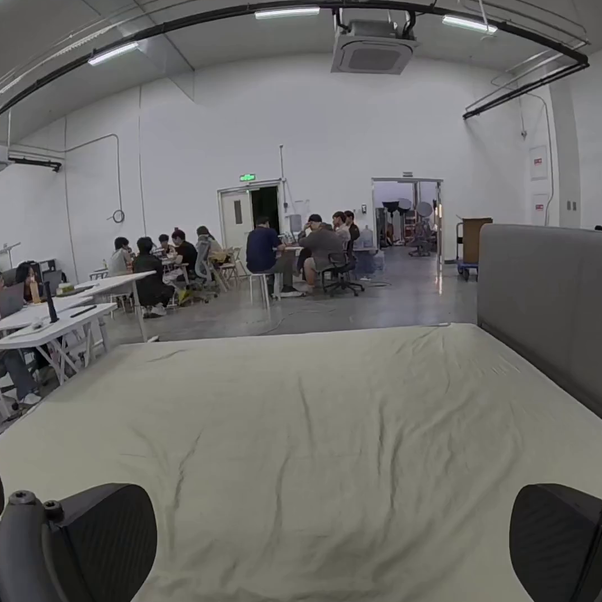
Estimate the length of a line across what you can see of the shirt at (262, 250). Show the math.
True span ≈ 60.6 cm
Opposite edges: (261, 271), (264, 226)
Apparent span = sqrt((264 - 261)^2 + (271 - 226)^2) = 45 px
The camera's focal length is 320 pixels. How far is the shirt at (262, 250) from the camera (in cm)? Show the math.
Distance = focal length * true span / apparent span = 320 * 60.6 / 45 = 430.9 cm
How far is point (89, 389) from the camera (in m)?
1.05
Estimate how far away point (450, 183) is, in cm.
673.3
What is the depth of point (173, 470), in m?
0.66
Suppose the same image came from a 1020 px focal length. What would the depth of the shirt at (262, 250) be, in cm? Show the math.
Distance = focal length * true span / apparent span = 1020 * 60.6 / 45 = 1373.6 cm
